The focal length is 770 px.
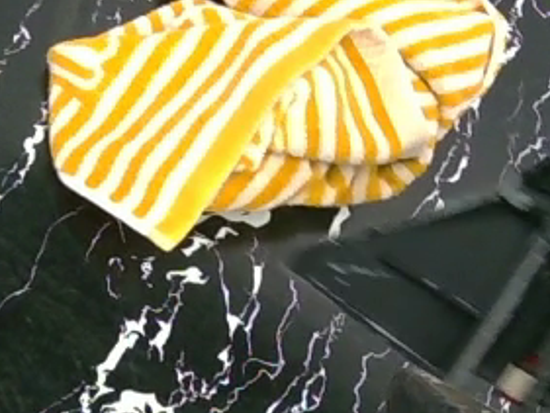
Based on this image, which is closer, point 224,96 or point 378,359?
point 224,96

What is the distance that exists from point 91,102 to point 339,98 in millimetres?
129

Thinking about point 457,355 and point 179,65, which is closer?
point 457,355

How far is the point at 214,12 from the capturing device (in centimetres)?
43.1

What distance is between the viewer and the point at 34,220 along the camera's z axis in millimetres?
394

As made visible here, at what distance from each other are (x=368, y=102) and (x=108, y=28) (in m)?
0.161

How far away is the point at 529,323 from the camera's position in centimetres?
25.3

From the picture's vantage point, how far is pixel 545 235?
0.789 feet

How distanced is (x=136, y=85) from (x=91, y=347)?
138 millimetres

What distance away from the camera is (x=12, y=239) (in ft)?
1.261

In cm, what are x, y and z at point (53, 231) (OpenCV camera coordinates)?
(-11.8, 1.3, 39.6)

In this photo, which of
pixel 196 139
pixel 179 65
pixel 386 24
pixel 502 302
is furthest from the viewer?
pixel 386 24

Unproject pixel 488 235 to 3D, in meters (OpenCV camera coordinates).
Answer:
(0.068, 0.010, 0.258)

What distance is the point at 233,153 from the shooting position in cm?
37.0

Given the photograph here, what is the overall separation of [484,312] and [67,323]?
21.7cm

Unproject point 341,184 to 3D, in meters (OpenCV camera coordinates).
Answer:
(0.036, -0.011, 0.442)

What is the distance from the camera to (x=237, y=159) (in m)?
0.370

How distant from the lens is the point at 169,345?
15.72 inches

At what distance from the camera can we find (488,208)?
260 mm

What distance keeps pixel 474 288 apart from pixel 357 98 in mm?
183

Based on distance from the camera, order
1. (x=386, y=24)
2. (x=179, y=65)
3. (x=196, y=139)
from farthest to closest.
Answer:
(x=386, y=24)
(x=179, y=65)
(x=196, y=139)

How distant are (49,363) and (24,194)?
0.092 meters

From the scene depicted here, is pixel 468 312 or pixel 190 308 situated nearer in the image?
pixel 468 312
